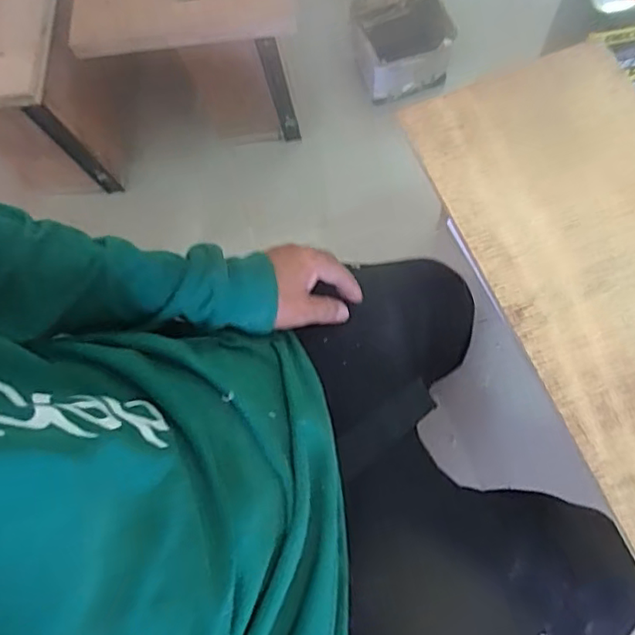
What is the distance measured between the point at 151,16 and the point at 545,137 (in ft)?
1.446

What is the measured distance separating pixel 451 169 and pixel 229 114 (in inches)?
16.15

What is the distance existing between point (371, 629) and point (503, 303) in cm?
27.7

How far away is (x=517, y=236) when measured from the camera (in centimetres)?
53.7

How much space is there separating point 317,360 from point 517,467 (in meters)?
0.333

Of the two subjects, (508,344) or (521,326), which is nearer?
(521,326)

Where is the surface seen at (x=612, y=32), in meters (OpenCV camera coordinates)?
(0.363, -0.350, 0.666)

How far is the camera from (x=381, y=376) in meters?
0.550

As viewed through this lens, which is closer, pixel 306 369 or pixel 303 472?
pixel 303 472

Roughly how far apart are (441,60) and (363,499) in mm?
633

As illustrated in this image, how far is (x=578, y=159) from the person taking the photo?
0.548m

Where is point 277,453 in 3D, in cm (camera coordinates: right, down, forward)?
(-2.8, 9.8, 45.4)

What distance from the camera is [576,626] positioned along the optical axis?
0.469 meters

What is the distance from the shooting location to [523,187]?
54.9 cm

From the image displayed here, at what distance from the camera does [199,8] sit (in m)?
0.627

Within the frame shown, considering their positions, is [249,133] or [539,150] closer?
[539,150]

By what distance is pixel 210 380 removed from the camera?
46.3 cm

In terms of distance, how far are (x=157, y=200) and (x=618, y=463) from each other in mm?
706

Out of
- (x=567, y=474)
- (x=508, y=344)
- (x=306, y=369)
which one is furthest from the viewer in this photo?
(x=508, y=344)

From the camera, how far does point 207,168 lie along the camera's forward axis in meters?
0.900

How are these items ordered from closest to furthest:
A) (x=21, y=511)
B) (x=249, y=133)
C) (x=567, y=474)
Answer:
(x=21, y=511) → (x=567, y=474) → (x=249, y=133)

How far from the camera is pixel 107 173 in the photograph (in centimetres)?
82.9

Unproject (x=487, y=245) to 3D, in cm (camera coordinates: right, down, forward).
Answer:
(15.9, -6.8, 53.7)
